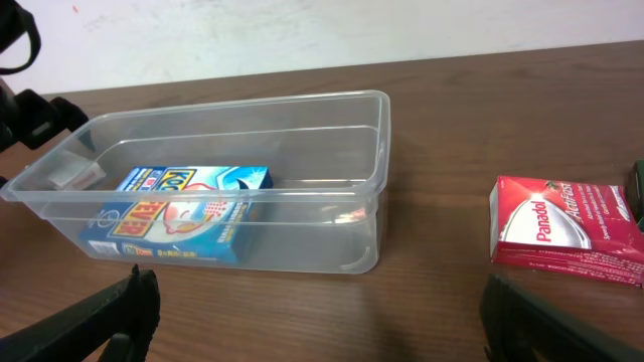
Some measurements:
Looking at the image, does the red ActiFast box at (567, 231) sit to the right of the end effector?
yes
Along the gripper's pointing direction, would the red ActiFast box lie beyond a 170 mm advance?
no
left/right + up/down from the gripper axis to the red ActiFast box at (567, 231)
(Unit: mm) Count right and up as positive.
166, -51
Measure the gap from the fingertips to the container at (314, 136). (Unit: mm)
235
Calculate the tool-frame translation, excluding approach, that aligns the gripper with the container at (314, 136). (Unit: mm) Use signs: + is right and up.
-6, -22
